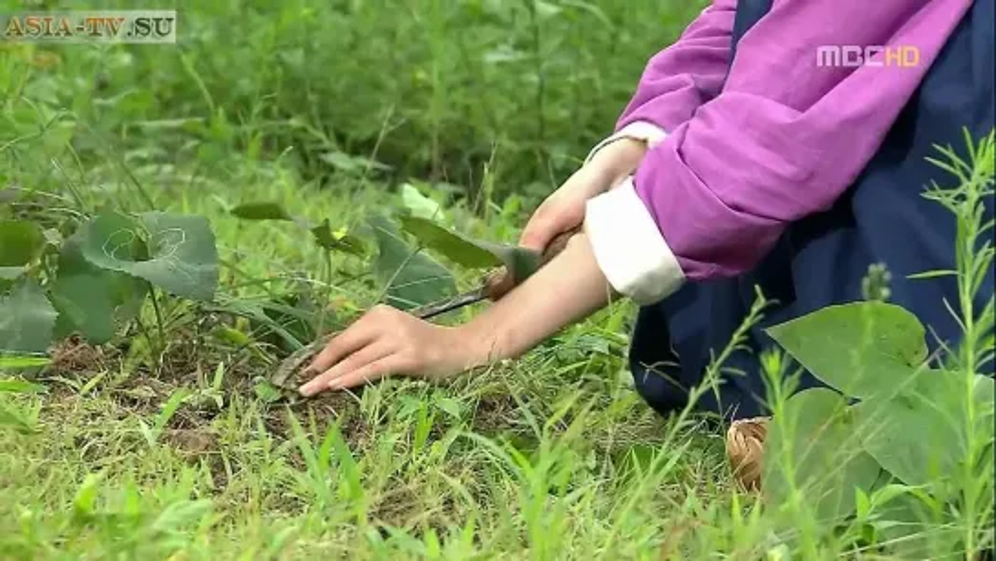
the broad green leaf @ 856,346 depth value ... 200 cm
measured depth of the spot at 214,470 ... 216 cm
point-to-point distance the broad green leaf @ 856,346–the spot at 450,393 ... 47 cm
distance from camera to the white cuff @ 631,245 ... 218 cm
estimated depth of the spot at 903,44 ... 213 cm
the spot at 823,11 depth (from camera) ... 215 cm
